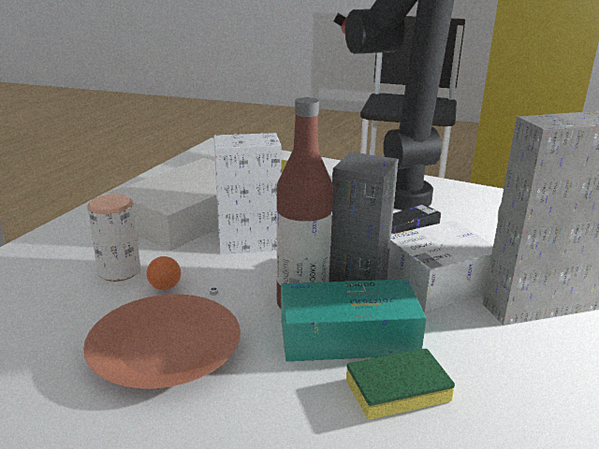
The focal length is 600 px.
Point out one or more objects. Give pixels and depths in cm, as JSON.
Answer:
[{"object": "can", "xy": [114, 237], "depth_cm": 89.5}, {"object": "box", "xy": [440, 263], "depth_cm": 85.8}, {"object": "sponge", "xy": [399, 383], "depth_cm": 69.6}]

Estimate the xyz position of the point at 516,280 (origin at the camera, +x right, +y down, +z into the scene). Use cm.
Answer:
(29.2, 7.5, 81.3)

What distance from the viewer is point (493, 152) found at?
2565mm

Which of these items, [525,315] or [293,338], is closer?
[293,338]

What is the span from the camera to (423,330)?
30.13 inches

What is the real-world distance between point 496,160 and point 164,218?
1918mm

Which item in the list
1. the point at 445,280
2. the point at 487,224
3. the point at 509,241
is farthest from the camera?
the point at 487,224

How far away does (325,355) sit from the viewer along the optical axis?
769mm

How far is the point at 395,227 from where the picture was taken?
1036 mm

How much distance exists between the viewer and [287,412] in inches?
27.14

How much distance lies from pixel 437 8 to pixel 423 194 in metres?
0.343

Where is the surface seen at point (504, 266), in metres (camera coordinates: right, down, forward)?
(0.281, 0.057, 0.827)

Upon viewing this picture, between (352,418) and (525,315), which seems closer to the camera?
(352,418)

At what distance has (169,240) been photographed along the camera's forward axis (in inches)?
39.86

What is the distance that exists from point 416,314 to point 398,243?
17.0cm

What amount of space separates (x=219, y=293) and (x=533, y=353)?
1.468ft

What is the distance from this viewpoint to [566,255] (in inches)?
32.23

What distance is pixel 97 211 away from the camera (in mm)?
878
